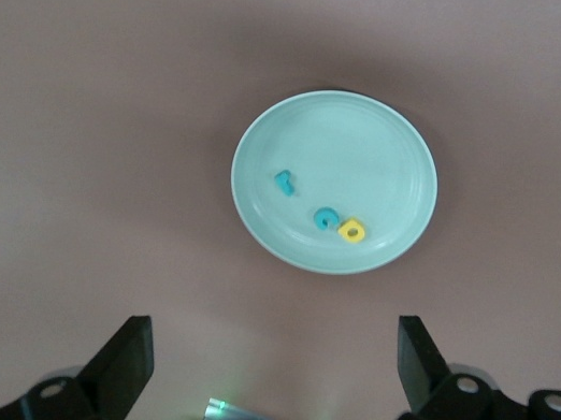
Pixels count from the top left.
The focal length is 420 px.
Q1. What distance is the round pale mint-green plate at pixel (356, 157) from the robot's fingertips?
A1. roughly 261 mm

